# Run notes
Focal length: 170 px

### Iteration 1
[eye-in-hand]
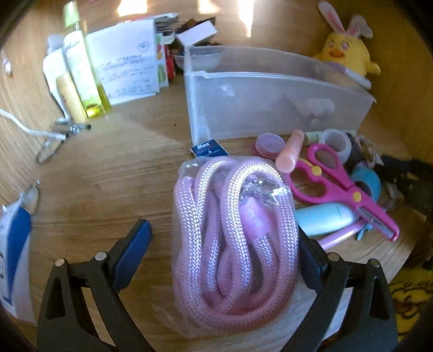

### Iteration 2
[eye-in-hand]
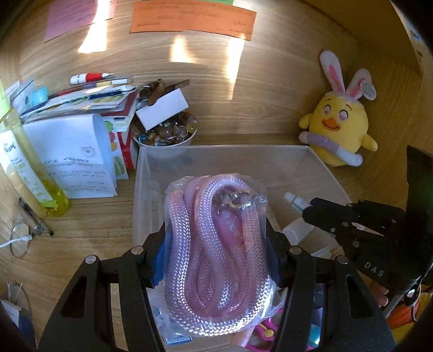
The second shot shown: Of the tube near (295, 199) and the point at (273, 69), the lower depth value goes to the tube near (295, 199).
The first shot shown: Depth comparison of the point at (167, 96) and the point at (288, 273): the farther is the point at (167, 96).
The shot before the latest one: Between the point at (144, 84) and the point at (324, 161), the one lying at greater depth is the point at (144, 84).
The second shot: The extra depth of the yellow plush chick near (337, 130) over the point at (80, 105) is 153 mm.
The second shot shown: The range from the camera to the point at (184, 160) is 205 mm.
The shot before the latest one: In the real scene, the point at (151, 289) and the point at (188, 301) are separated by 39 mm, point to point.
